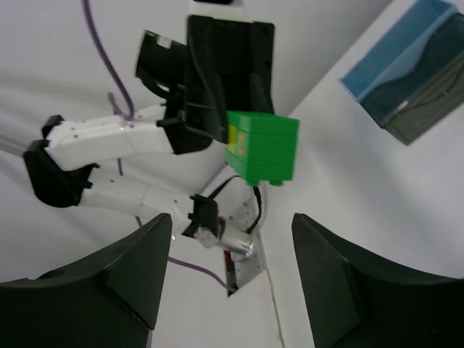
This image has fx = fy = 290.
Operator: How much more forward travel do the fingers need to be level with the green lego in mm? No need to be exact. Tell me briefly.
Robot: Something like 45 mm.
Operator: Should you shift left or right to be lined up with the green lego? Tell me briefly.
Robot: Confirmed: right.
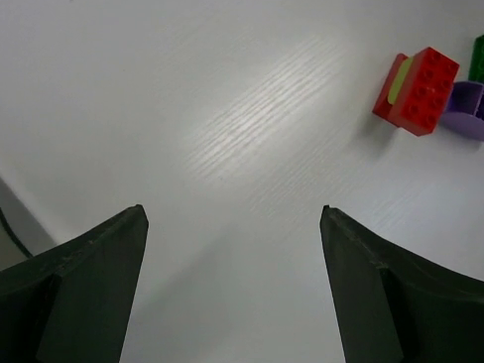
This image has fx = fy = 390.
Operator: How much more forward travel do the fingers need to be level with the purple lego in mm? No need to be exact. Tell me briefly.
Robot: Something like 171 mm.
Operator: Should you shift left or right to be lined up with the purple lego? Tell me briefly.
Robot: Confirmed: right.
